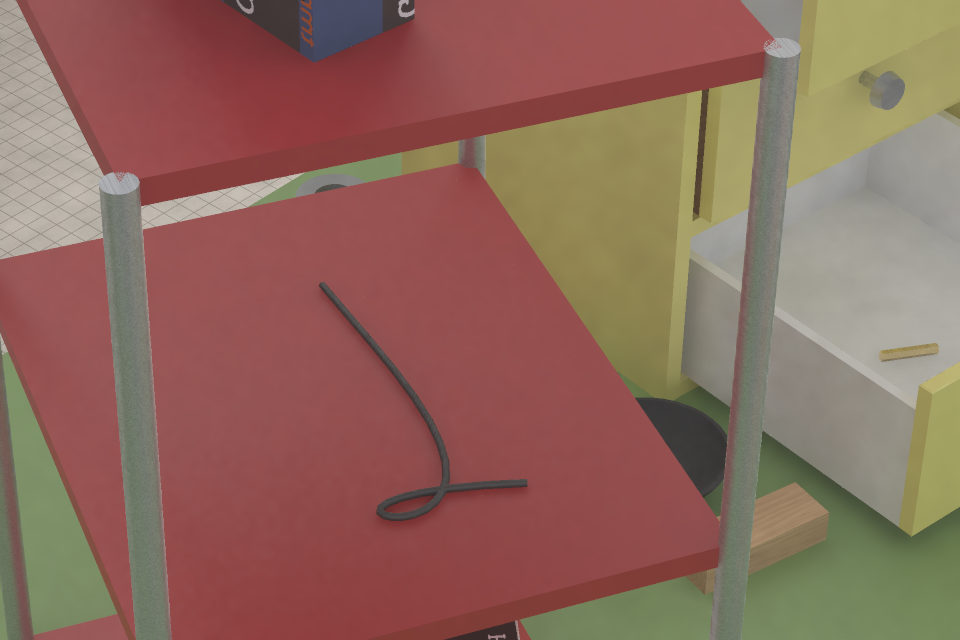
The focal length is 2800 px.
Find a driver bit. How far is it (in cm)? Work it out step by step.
Pixel: (908, 352)
Opposite edges: (879, 356), (938, 348)
Size in the image = sqrt((938 - 879)^2 + (356 - 348)^2) = 60 px
Real size ≈ 4.5 cm
Depth = focal length * real size / size in the image = 2800 * 4.5 / 60 = 210.0 cm
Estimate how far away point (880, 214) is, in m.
2.17
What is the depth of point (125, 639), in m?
1.79
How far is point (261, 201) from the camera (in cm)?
220.5
